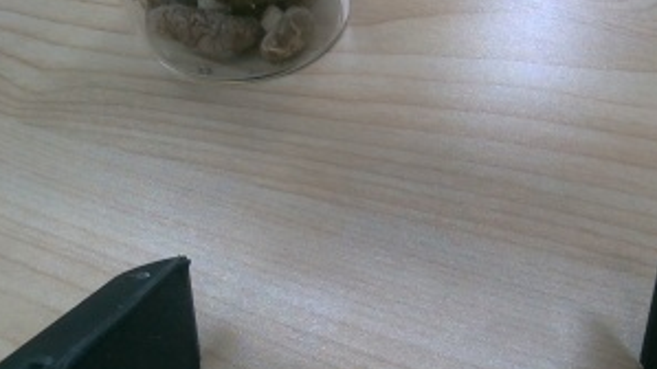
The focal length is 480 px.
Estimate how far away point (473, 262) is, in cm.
10.9
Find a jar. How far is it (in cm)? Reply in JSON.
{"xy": [229, 29], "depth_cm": 12.2}
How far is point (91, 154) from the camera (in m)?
0.121
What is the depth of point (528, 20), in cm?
14.8
